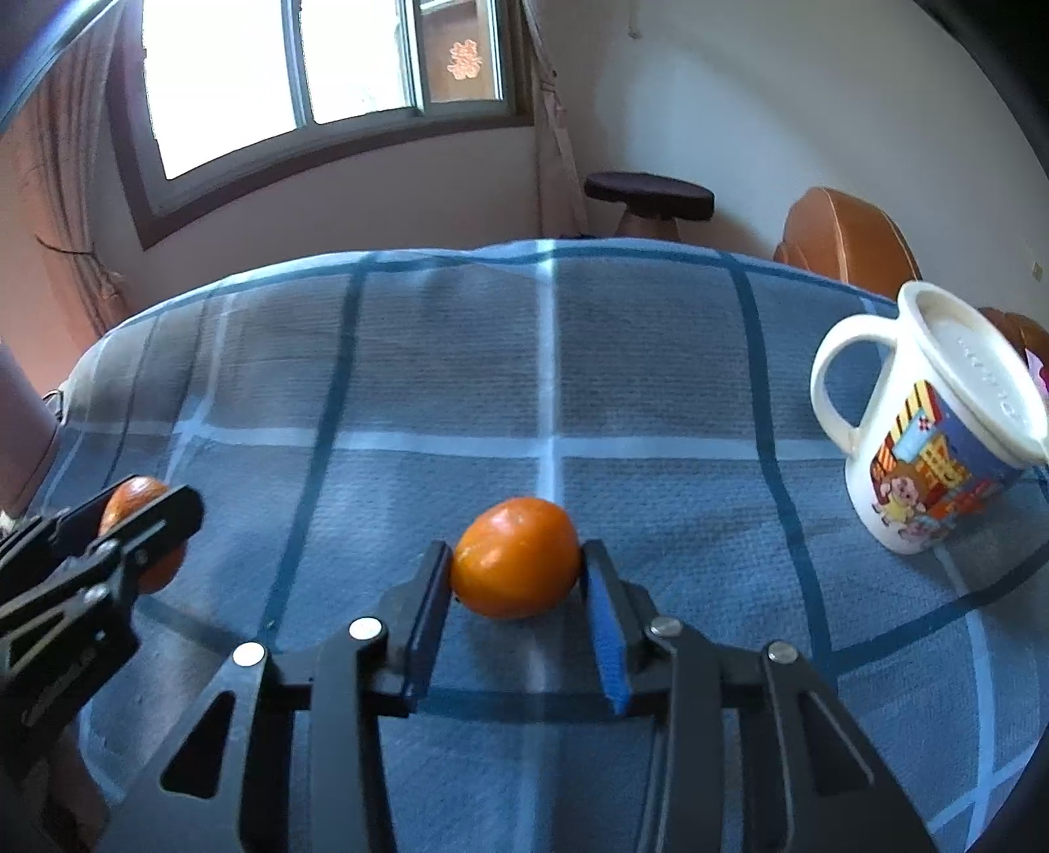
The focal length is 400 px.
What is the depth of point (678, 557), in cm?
13.3
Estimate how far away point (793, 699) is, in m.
0.05
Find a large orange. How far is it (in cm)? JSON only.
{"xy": [515, 563], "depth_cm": 9.9}
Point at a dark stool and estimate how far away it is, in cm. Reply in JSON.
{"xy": [653, 199], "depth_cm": 141.0}
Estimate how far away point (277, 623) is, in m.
0.12
